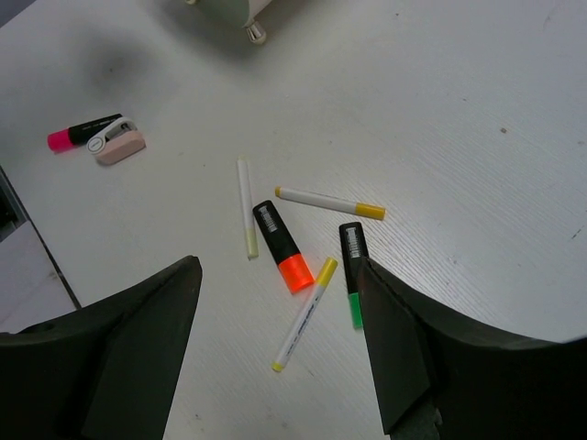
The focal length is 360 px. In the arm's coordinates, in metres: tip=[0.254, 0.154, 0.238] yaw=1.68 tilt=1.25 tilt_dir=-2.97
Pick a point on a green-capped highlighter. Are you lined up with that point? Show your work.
Green-capped highlighter: pixel (353, 245)
Going straight down, the gripper lands at: (327, 321)
Error right in the image ~ 0.030 m
Error up in the image ~ 0.073 m
Image right, in the arm's axes = (cos(yaw), sin(yaw)) = (cos(1.68), sin(1.68)) = (-0.109, 0.994)
Image up, in the arm's axes = (-sin(yaw), cos(yaw)) = (-0.994, -0.109)
Move = error right * image right + error up * image up = 0.030 * (-0.109, 0.994) + 0.073 * (-0.994, -0.109) = (-0.076, 0.022) m
New position = tip + move = (0.254, 0.154) + (-0.076, 0.022) = (0.178, 0.176) m
Distance to move = sqrt((-0.076)**2 + 0.022**2) = 0.079 m
Lined up (within 0.02 m)? 0.079 >= 0.02, so no
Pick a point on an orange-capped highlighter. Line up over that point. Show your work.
Orange-capped highlighter: pixel (296, 274)
Going straight down, the gripper lands at: (327, 321)
Error right in the image ~ -0.028 m
Error up in the image ~ 0.045 m
Image right, in the arm's axes = (cos(yaw), sin(yaw)) = (cos(1.68), sin(1.68)) = (-0.109, 0.994)
Image up, in the arm's axes = (-sin(yaw), cos(yaw)) = (-0.994, -0.109)
Move = error right * image right + error up * image up = -0.028 * (-0.109, 0.994) + 0.045 * (-0.994, -0.109) = (-0.042, -0.033) m
New position = tip + move = (0.254, 0.154) + (-0.042, -0.033) = (0.212, 0.121) m
Distance to move = sqrt((-0.042)**2 + (-0.033)**2) = 0.053 m
Lined up before moving (within 0.02 m)? 0.053 >= 0.02, so no
